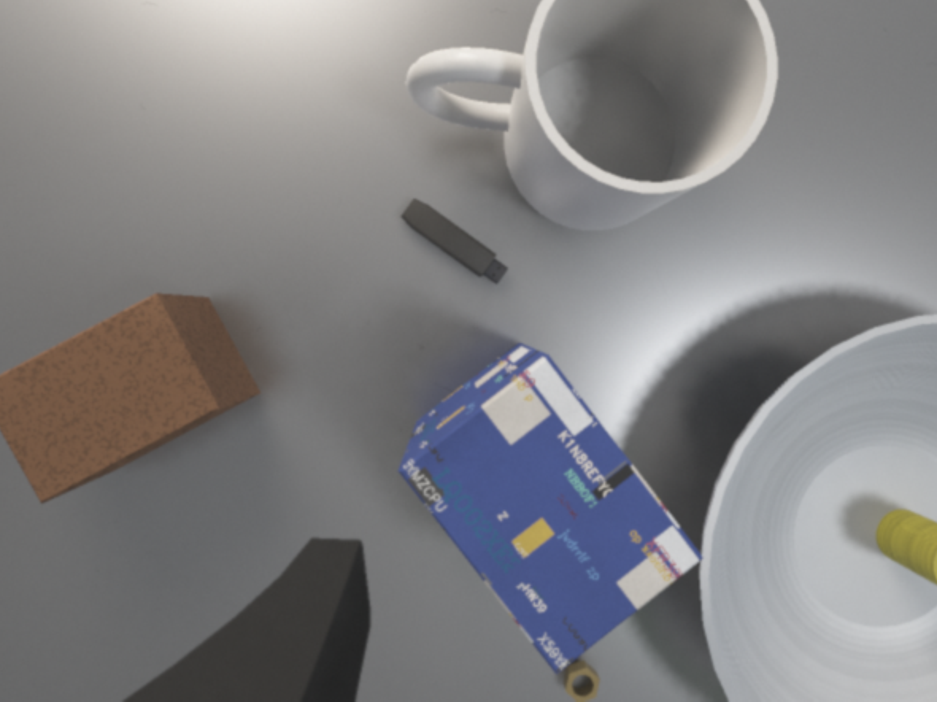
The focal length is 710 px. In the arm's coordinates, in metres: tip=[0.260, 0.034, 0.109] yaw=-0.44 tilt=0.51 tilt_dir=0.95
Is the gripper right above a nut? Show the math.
Nut: at (585, 691)
Going straight down, the gripper lands at: (546, 434)
Error right in the image ≈ 0.030 m
Error up in the image ≈ -0.121 m
Image right, in the arm's axes = (cos(yaw), sin(yaw)) = (cos(-0.44), sin(-0.44)) = (0.905, -0.426)
Image up, in the arm's axes = (-sin(yaw), cos(yaw)) = (0.426, 0.905)
Move = error right × image right + error up × image up = 0.030 × (0.905, -0.426) + (-0.121) × (0.426, 0.905) = (-0.024, -0.122) m
New position = tip + move = (0.260, 0.034) + (-0.024, -0.122) = (0.236, -0.088) m
Length of the move = √((-0.024)² + (-0.122)²) = 0.124 m
Lined up (within 0.02 m)? 0.124 ≥ 0.02, so no
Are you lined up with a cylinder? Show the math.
Cylinder: at (934, 551)
Going straight down, the gripper lands at: (546, 434)
Error right in the image ≈ 0.152 m
Error up in the image ≈ -0.051 m
Image right, in the arm's axes = (cos(yaw), sin(yaw)) = (cos(-0.44), sin(-0.44)) = (0.905, -0.426)
Image up, in the arm's axes = (-sin(yaw), cos(yaw)) = (0.426, 0.905)
Move = error right × image right + error up × image up = 0.152 × (0.905, -0.426) + (-0.051) × (0.426, 0.905) = (0.116, -0.111) m
New position = tip + move = (0.260, 0.034) + (0.116, -0.111) = (0.376, -0.077) m
Length of the move = √(0.116² + (-0.111)²) = 0.161 m
Lined up (within 0.02 m)? 0.161 ≥ 0.02, so no
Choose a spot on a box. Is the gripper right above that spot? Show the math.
Box: at (543, 504)
Going straight down, the gripper lands at: (546, 434)
Error right in the image ≈ 0.000 m
Error up in the image ≈ -0.020 m
Image right, in the arm's axes = (cos(yaw), sin(yaw)) = (cos(-0.44), sin(-0.44)) = (0.905, -0.426)
Image up, in the arm's axes = (-sin(yaw), cos(yaw)) = (0.426, 0.905)
Move = error right × image right + error up × image up = 0.000 × (0.905, -0.426) + (-0.020) × (0.426, 0.905) = (-0.009, -0.018) m
New position = tip + move = (0.260, 0.034) + (-0.009, -0.018) = (0.251, 0.016) m
Length of the move = √((-0.009)² + (-0.018)²) = 0.02012 m
Lined up (within 0.02 m)? 0.02012 ≥ 0.02, so no
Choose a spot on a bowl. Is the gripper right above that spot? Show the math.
Bowl: at (826, 510)
Going straight down, the gripper lands at: (546, 434)
Error right in the image ≈ 0.130 m
Error up in the image ≈ -0.046 m
Image right, in the arm's axes = (cos(yaw), sin(yaw)) = (cos(-0.44), sin(-0.44)) = (0.905, -0.426)
Image up, in the arm's axes = (-sin(yaw), cos(yaw)) = (0.426, 0.905)
Move = error right × image right + error up × image up = 0.130 × (0.905, -0.426) + (-0.046) × (0.426, 0.905) = (0.098, -0.097) m
New position = tip + move = (0.260, 0.034) + (0.098, -0.097) = (0.358, -0.063) m
Length of the move = √(0.098² + (-0.097)²) = 0.138 m
Lined up (within 0.02 m)? 0.138 ≥ 0.02, so no
